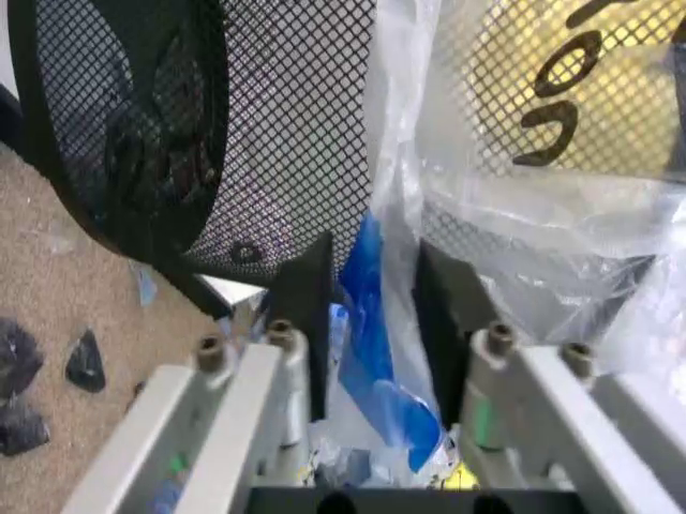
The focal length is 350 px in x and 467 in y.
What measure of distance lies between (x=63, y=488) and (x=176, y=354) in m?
0.245

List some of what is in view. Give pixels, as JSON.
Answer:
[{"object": "bag", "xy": [370, 289]}]

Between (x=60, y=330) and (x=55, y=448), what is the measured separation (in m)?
0.106

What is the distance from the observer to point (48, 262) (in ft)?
1.438

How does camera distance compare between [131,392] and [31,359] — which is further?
[131,392]

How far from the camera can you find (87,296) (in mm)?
480

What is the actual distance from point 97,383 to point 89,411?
2.8cm

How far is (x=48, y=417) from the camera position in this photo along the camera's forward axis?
1.298ft

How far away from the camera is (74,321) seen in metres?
0.454

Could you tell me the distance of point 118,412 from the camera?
0.482 m

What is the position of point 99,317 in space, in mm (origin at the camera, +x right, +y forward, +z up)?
(-348, 491, -56)

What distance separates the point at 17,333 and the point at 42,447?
0.099 meters

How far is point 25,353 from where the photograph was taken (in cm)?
38.9

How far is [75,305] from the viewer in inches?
18.17

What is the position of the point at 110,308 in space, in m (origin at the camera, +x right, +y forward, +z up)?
(-0.347, 0.515, -0.049)

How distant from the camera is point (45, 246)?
1.443ft
